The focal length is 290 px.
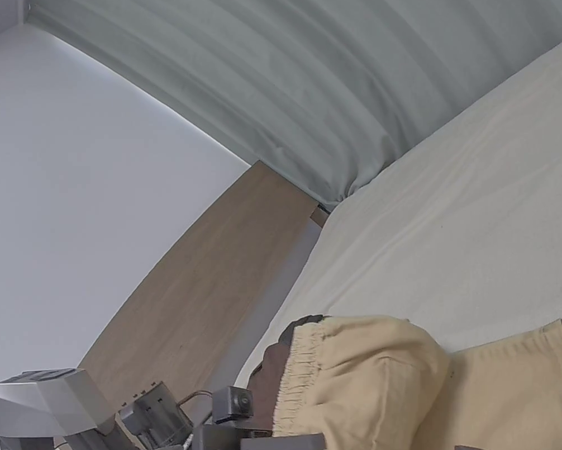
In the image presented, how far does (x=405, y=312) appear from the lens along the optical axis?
0.422 metres

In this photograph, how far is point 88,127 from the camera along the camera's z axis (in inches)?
51.83

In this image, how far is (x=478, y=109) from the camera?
82.3 centimetres

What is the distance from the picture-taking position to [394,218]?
753 millimetres

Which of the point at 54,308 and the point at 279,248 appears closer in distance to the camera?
the point at 54,308

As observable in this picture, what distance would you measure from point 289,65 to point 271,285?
3.050ft

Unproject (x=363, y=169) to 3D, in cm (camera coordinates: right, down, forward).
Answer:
(37.7, -26.6, 133.7)

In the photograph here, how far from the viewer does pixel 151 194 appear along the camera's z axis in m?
1.263

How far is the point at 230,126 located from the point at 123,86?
27.78 inches

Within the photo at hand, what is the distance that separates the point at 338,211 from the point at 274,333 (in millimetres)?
738

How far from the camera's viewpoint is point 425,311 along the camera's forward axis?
37.9 centimetres

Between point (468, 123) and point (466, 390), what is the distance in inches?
33.79

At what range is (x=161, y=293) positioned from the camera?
3.335 feet

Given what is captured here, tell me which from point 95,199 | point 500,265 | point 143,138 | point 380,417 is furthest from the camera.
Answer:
point 143,138

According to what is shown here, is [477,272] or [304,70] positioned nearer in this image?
[477,272]

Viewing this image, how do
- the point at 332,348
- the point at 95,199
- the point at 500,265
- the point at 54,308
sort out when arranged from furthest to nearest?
the point at 95,199 > the point at 54,308 > the point at 500,265 > the point at 332,348

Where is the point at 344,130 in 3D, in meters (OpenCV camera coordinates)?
(0.268, -0.422, 1.272)

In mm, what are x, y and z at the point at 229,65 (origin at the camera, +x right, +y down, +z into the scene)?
(-241, -737, 1313)

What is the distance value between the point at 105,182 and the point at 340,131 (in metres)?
1.035

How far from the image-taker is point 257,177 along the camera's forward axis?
1.496 metres

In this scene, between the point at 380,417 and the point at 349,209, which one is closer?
the point at 380,417

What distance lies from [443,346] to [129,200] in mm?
1272

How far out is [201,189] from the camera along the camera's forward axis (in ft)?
4.551
